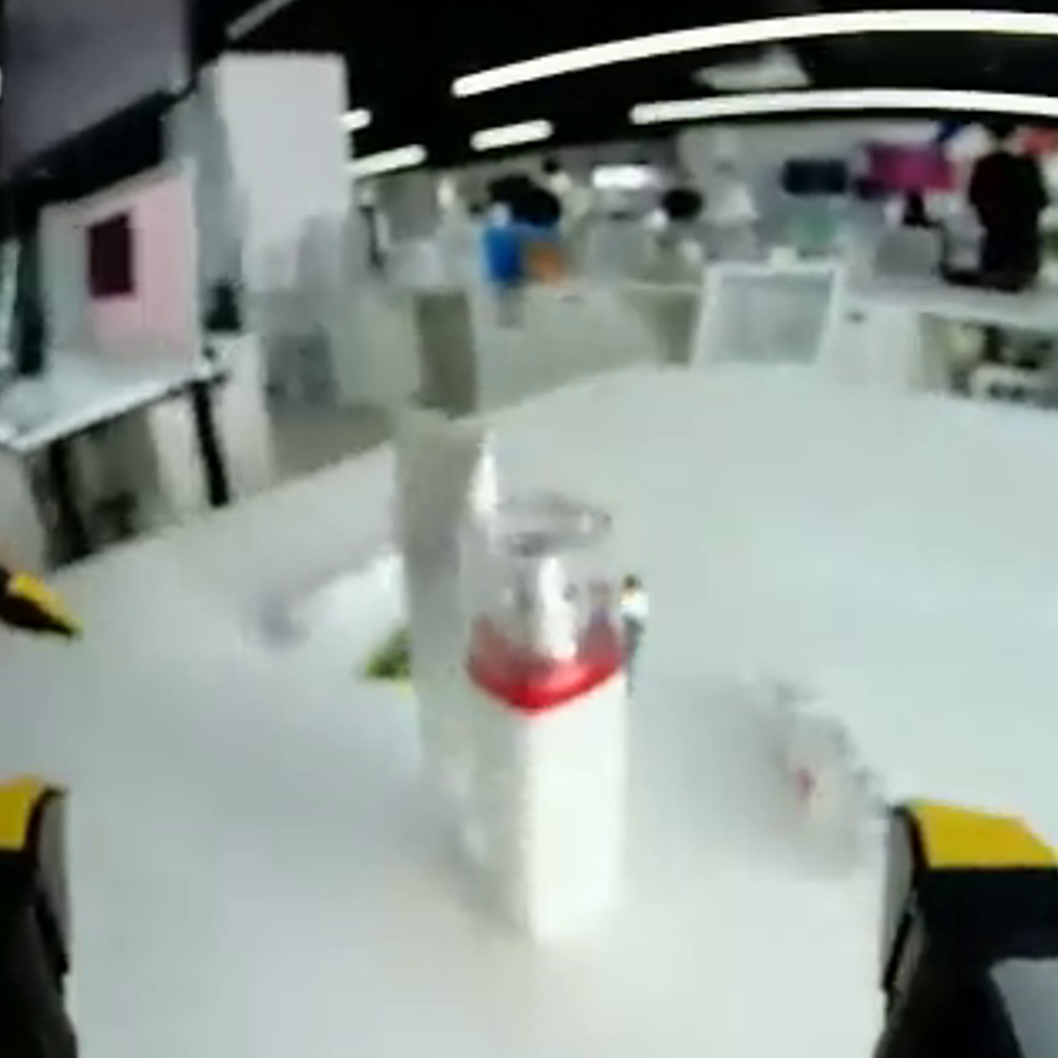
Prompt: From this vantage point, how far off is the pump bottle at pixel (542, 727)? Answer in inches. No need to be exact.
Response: 8 in

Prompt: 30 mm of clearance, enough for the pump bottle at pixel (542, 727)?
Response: no

